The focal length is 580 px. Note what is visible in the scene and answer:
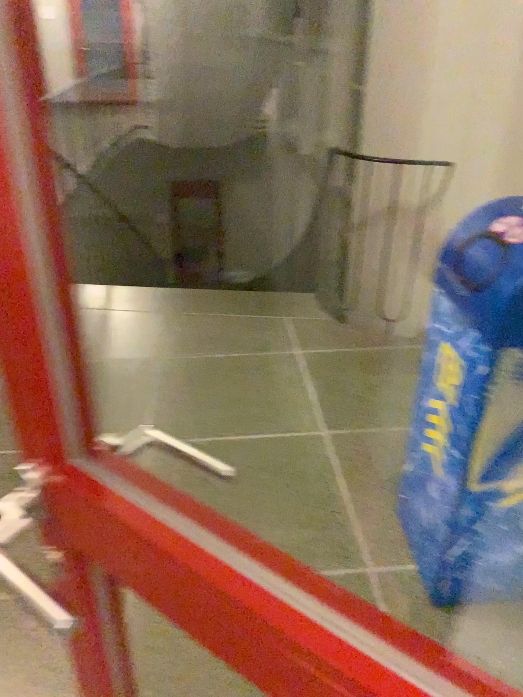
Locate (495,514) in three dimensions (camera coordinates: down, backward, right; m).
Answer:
(0.45, -1.50, 0.61)

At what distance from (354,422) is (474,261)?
1205 millimetres

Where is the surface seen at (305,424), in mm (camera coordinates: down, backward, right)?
(351, -2426, 187)

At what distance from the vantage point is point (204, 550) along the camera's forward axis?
468mm

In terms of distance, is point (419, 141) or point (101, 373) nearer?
point (101, 373)

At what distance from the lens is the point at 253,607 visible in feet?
1.37

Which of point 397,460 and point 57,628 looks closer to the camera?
point 57,628

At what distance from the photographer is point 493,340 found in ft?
4.29

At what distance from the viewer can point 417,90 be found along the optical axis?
3.29 metres

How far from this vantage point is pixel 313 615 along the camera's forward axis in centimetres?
41

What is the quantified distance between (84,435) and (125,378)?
2.23 metres

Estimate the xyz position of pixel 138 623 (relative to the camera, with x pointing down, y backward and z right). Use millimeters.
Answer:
(794, -1628, -341)

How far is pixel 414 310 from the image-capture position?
304 cm

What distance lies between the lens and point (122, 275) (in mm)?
4422

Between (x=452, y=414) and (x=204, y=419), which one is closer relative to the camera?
(x=452, y=414)

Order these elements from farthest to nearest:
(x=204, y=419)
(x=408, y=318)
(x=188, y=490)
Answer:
(x=408, y=318), (x=204, y=419), (x=188, y=490)

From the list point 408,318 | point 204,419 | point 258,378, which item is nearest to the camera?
point 204,419

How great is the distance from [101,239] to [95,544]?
4.19 metres

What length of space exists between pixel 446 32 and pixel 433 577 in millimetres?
2536

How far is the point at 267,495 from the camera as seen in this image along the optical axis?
2.07 metres

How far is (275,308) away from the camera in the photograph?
347 cm

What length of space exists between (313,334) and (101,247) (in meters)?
2.06

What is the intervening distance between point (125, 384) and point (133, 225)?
2.34 m
